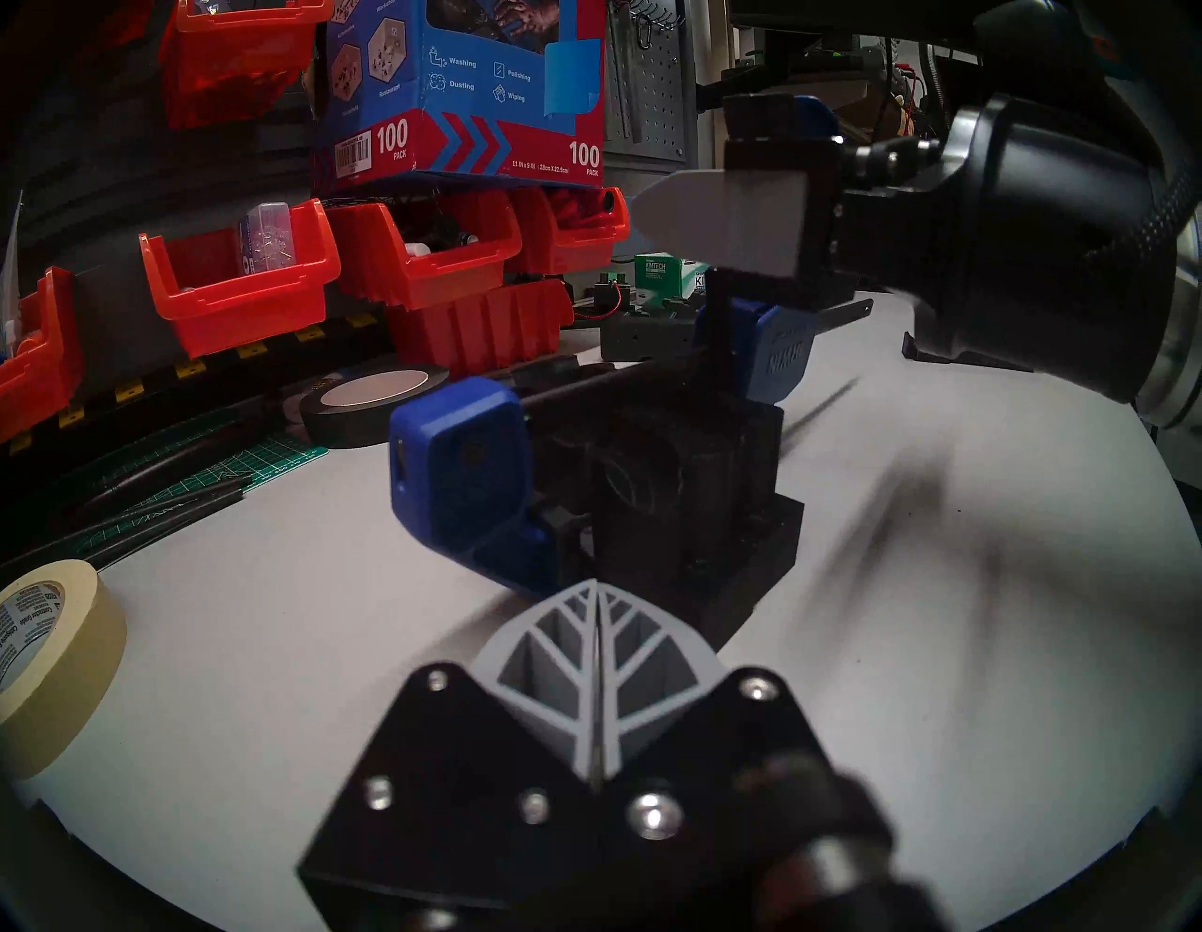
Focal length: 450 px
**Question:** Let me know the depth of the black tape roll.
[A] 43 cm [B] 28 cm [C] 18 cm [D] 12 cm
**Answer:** B

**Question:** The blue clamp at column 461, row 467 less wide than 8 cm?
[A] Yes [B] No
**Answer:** A

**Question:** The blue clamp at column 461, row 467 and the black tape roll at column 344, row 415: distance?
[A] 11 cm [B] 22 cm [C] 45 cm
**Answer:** B

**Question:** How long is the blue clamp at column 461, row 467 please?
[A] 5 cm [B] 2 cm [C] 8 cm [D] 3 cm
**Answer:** A

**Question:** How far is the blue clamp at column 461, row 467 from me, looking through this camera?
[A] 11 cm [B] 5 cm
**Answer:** A

